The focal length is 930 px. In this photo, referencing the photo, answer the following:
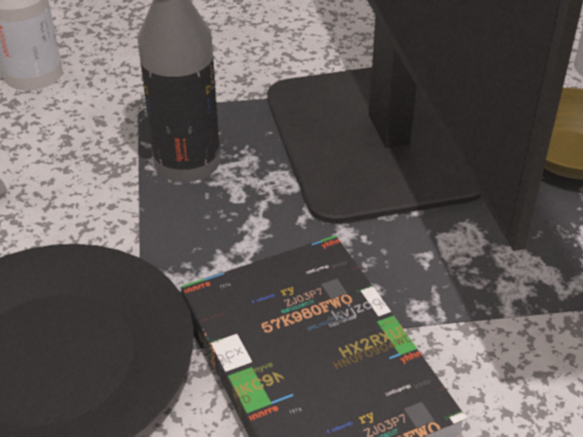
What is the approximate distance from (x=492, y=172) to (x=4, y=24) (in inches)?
21.48

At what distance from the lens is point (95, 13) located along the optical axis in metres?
1.093

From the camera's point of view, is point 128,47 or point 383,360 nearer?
point 383,360

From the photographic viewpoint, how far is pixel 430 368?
67.9 centimetres

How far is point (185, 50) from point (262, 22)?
12.57 inches

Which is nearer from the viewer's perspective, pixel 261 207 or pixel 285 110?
pixel 261 207

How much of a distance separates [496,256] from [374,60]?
0.220 metres

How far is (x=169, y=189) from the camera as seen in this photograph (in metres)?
0.860

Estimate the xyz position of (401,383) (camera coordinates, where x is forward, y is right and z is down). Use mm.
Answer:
(669, 79, 119)

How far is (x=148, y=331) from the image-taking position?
724 millimetres

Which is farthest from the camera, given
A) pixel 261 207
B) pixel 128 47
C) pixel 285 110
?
pixel 128 47

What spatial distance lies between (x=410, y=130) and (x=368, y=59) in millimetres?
169

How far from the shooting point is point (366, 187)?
0.847m

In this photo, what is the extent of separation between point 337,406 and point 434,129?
35.2 centimetres

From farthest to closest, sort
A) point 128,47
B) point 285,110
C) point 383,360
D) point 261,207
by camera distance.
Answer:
point 128,47 > point 285,110 > point 261,207 > point 383,360

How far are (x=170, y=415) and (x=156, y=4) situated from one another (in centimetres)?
33.3

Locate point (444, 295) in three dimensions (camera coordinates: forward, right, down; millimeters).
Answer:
(763, 125, 63)

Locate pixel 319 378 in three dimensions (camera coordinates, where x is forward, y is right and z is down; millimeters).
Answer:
(673, 20, 115)

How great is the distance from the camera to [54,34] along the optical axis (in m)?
0.967

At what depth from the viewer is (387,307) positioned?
0.722 metres

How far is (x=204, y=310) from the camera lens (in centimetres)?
72.0

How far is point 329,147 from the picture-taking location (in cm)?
88.9
